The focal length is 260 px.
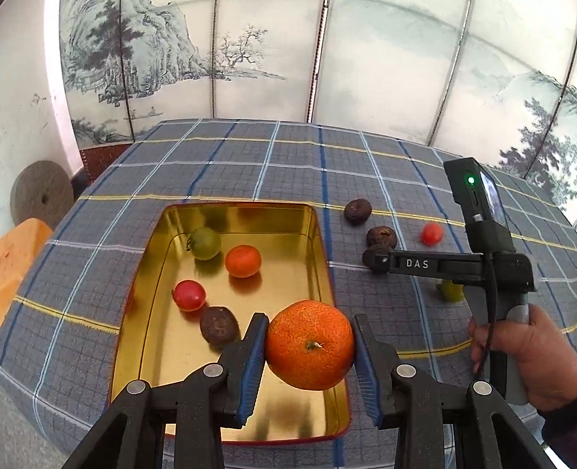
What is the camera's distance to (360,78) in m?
0.790

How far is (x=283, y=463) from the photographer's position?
0.474 ft

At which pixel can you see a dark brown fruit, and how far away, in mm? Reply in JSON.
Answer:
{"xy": [219, 326], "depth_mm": 208}

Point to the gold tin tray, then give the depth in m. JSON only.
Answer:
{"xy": [153, 330], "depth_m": 0.220}

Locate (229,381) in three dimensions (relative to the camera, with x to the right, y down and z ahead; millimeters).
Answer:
(-20, 47, 74)

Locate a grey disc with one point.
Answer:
[42, 196]

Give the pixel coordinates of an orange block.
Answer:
(7, 270)

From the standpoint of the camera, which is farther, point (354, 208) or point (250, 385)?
point (354, 208)

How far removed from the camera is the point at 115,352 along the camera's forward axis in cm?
15.5

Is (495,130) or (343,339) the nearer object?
(343,339)

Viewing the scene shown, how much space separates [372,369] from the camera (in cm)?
7.8

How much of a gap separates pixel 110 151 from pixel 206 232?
4.833 feet

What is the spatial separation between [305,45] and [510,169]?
0.967 meters

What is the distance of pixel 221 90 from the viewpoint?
101.3 centimetres

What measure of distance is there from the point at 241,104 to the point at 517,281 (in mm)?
1127

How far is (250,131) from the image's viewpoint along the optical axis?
565 millimetres

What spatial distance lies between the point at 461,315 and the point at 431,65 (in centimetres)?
89.3

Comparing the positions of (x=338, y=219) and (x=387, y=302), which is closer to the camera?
(x=387, y=302)

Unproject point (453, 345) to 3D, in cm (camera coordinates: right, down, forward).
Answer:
(17.6, 11.7, 22.3)

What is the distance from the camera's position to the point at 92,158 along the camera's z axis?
1281 millimetres

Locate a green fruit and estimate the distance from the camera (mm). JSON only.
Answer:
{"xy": [451, 290], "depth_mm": 250}

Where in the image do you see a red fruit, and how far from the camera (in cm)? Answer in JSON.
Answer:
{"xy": [189, 295], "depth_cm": 22.7}

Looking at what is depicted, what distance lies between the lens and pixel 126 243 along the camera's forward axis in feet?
0.983
